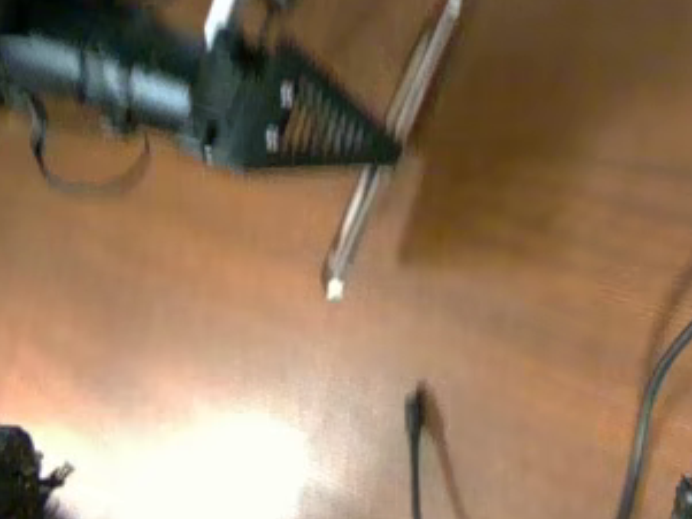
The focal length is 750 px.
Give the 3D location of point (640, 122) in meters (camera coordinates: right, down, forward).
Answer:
(0.145, -0.067, 0.357)

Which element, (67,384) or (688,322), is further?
(67,384)

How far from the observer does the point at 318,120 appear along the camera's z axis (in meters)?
0.36

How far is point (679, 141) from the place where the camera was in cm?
34.2

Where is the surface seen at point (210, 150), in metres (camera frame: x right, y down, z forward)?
(-0.063, -0.051, 0.347)

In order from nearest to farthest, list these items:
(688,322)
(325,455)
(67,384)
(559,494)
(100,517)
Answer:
(688,322)
(559,494)
(325,455)
(100,517)
(67,384)

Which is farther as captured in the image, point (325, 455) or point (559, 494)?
point (325, 455)

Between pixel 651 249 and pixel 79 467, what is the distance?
50.1 cm

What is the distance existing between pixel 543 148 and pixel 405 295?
116mm

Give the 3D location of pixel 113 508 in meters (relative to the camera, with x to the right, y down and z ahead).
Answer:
(-0.178, 0.191, 0.597)

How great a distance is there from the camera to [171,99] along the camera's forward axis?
360 millimetres

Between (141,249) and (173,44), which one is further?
(141,249)

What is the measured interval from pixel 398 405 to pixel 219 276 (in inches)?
7.52

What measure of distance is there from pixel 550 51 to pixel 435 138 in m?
0.08

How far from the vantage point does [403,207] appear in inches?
17.69

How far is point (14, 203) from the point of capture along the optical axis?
0.82 meters

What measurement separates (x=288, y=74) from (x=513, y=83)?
5.51 inches

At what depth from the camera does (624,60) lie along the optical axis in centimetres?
36.7

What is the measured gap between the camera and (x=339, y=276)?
0.47 m

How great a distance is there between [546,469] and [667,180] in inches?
5.92

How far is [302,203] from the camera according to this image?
51.0 cm

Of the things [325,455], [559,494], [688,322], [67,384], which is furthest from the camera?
[67,384]

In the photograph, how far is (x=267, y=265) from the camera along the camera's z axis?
0.52m
